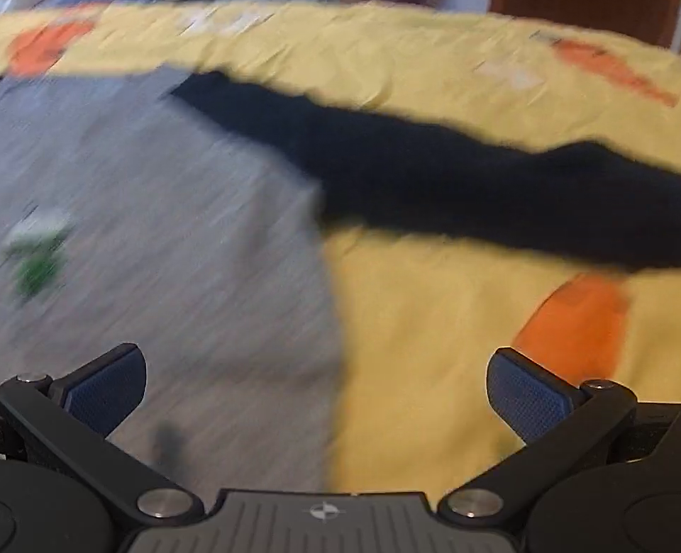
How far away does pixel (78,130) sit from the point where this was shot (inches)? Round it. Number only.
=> 12
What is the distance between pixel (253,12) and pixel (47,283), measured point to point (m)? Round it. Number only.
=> 0.42
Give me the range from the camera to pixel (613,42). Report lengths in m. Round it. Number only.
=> 0.55
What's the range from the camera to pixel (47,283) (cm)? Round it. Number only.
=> 20
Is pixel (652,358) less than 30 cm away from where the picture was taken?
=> Yes
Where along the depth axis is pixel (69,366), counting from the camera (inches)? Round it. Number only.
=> 7
